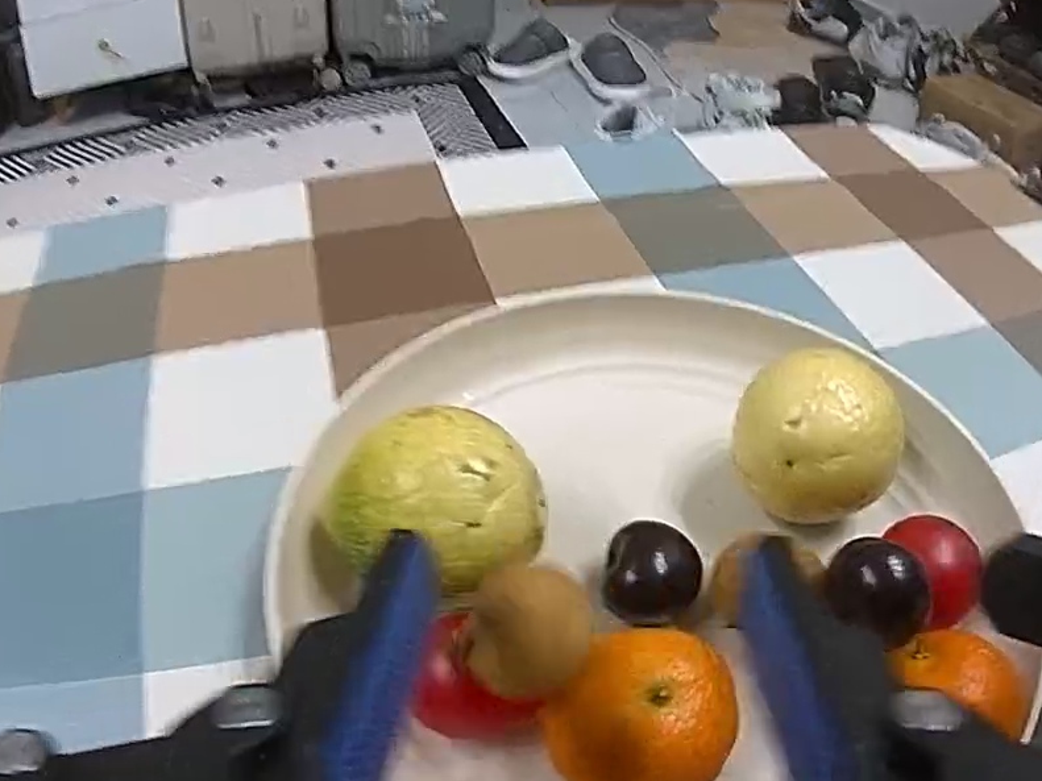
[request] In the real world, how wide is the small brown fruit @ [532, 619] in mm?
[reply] 24 mm
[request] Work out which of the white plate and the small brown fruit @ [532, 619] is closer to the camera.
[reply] the small brown fruit
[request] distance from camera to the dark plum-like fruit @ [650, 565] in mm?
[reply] 187 mm
